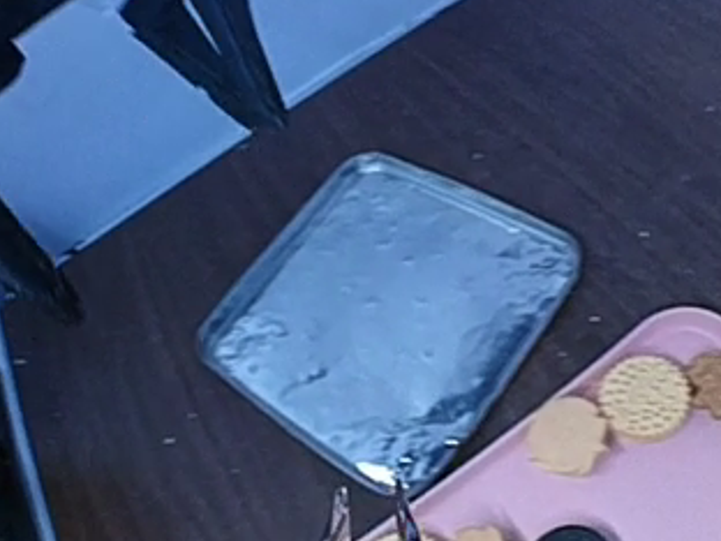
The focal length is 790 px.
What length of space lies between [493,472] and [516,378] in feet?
0.187

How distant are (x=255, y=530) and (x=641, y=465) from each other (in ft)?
0.695

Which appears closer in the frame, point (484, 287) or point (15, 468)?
point (484, 287)

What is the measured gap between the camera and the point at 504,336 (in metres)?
0.442

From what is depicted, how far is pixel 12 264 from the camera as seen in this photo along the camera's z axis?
0.192 meters

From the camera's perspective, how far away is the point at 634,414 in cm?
38.1

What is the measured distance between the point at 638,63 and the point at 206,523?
419mm

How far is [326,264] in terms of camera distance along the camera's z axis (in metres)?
0.511

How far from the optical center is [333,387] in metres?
0.460

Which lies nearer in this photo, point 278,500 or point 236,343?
point 278,500

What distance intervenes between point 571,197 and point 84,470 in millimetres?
359

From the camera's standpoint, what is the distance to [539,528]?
1.231 feet

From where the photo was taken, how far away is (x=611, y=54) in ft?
1.749

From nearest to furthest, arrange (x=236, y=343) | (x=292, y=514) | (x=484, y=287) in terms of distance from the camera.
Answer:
(x=292, y=514), (x=484, y=287), (x=236, y=343)

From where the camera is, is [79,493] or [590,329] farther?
[79,493]

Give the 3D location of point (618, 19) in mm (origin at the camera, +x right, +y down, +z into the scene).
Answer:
(196, -186, 549)

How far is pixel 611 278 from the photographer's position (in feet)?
1.446

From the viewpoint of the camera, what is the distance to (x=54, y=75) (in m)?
0.535

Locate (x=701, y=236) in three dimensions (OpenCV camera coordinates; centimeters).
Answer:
(20.1, -1.6, 43.3)

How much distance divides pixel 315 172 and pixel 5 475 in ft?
1.014

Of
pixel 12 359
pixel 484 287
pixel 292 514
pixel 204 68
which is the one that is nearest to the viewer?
pixel 204 68

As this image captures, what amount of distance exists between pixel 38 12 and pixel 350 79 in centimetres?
41.9

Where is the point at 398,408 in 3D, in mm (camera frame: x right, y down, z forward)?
(22, 78, 440)
